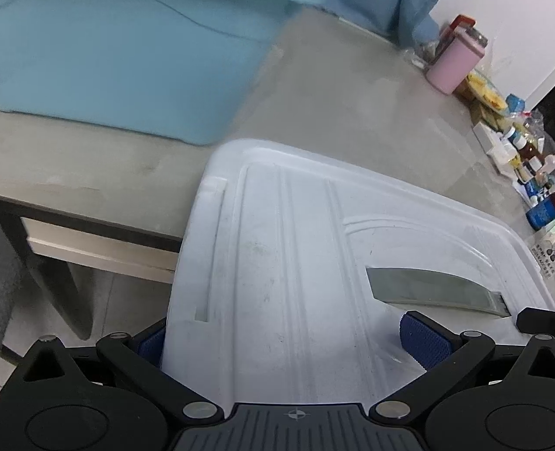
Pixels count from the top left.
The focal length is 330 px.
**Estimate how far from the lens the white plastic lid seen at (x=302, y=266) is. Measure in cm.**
14.7 centimeters

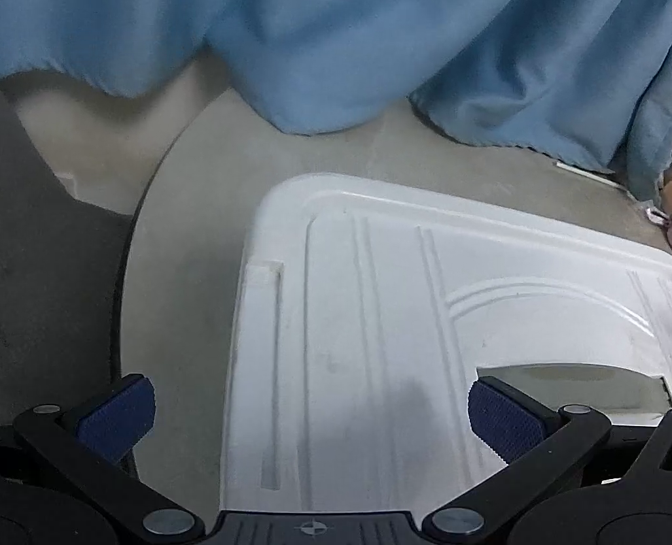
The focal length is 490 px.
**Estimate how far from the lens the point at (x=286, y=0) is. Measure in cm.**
55.7 centimeters

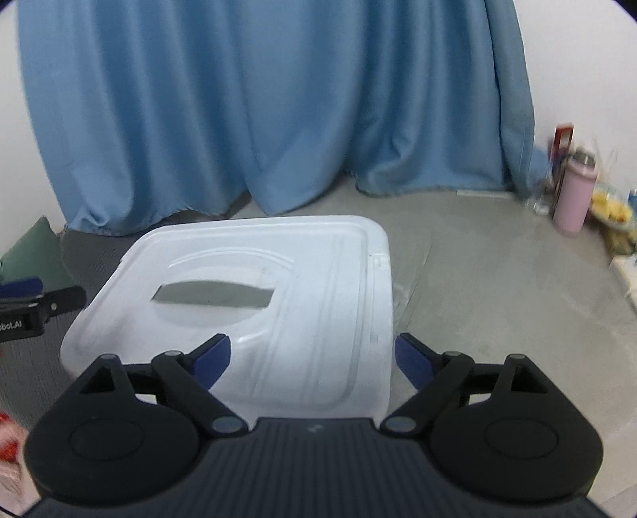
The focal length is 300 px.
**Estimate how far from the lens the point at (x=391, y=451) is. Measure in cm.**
4.7 centimeters

